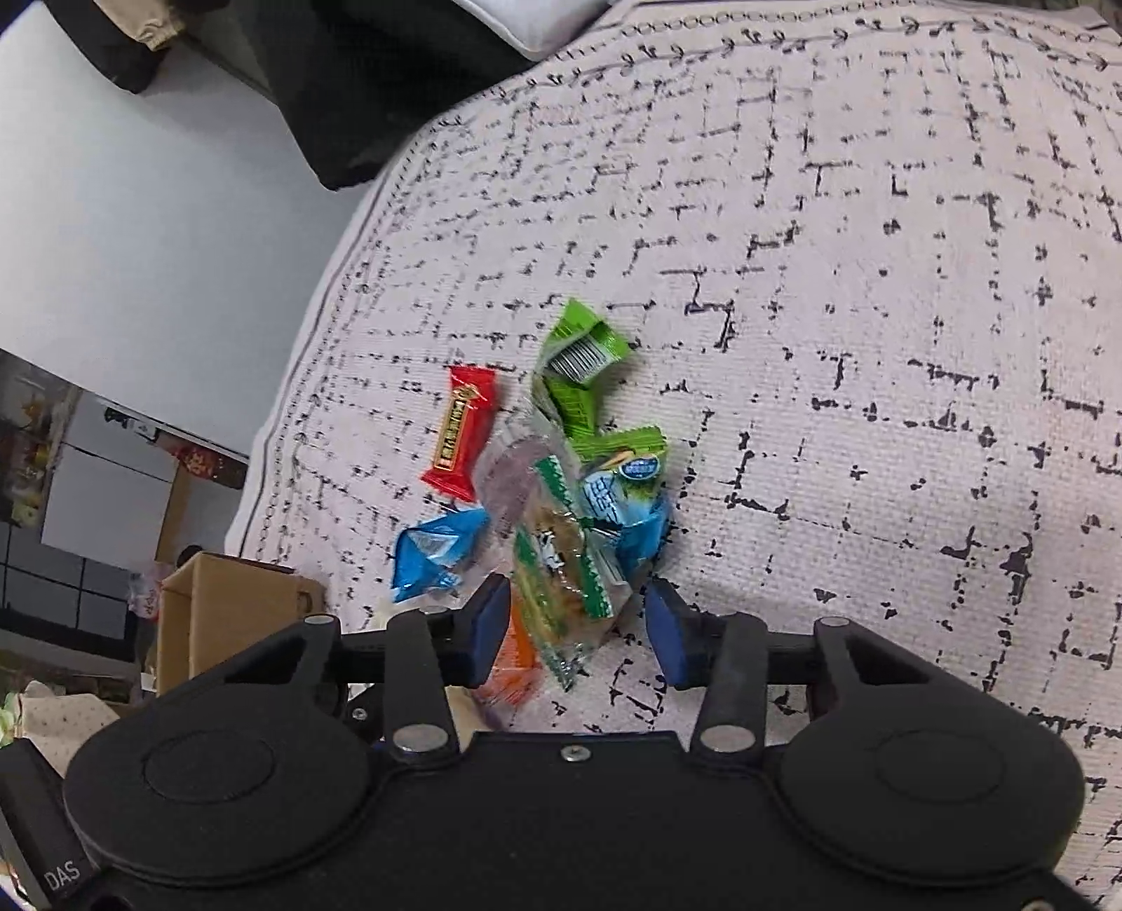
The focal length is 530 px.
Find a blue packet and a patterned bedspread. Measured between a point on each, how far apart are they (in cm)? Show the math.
Blue packet: at (426, 551), depth ~ 24.4 cm
Patterned bedspread: at (847, 225), depth ~ 17.6 cm
Gap across the image ~ 22.8 cm
Depth gap = 24.4 - 17.6 = 6.8 cm
Distance = sqrt(gap across the image**2 + depth gap**2) = sqrt(22.8**2 + 6.8**2) = 23.8 cm
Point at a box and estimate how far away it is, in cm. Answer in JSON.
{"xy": [219, 605], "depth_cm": 25.7}
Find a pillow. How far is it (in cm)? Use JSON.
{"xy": [535, 26], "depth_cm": 32.2}
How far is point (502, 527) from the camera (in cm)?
23.6
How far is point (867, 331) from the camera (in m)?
0.16
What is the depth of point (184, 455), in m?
1.37
